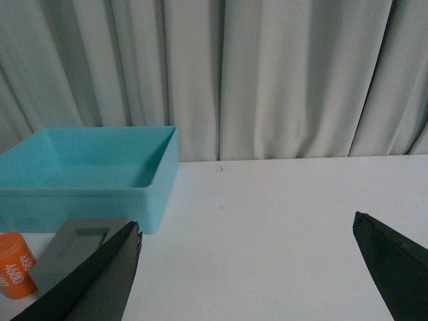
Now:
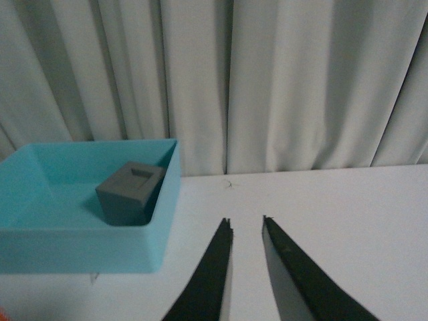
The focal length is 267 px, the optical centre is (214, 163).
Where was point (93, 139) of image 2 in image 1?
[102, 125]
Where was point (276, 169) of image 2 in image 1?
[263, 157]
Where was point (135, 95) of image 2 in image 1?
[140, 86]
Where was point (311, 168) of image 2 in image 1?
[295, 156]
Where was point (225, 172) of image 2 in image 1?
[218, 159]
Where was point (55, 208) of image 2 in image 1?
[66, 184]
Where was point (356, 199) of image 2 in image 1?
[331, 182]
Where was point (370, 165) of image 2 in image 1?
[348, 155]
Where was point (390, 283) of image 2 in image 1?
[352, 245]
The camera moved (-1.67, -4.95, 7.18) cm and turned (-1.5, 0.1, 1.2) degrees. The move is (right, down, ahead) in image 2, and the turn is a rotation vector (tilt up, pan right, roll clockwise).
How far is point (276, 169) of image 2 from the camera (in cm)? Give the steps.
Match in image 1: (263, 157)
Lens distortion: small
With the camera's turn undone = (263, 157) rotated by (1.5, -0.1, -1.2) degrees = (262, 149)
Parallax in y = 149 - 169 = -20 px
Pixels from centre = 149 - 163 = -14 px
Depth = (focal length * move down - pixels from centre * move ahead) / parallax = (267 * (-4.95) - (-14) * 7.18) / (-20) = (-1321.65 - (-100.52)) / (-20) = -1221.13 / (-20) = 61.1 cm
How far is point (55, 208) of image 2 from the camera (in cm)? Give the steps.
Match in image 1: (66, 184)
Lens distortion: small
With the camera's turn undone = (66, 184) rotated by (1.5, -0.1, -1.2) degrees = (66, 180)
Parallax in y = 180 - 208 = -28 px
Pixels from centre = 180 - 163 = 17 px
Depth = (focal length * move down - pixels from centre * move ahead) / parallax = (267 * (-4.95) - 17 * 7.18) / (-28) = (-1321.65 - 122.06) / (-28) = -1443.71 / (-28) = 51.6 cm
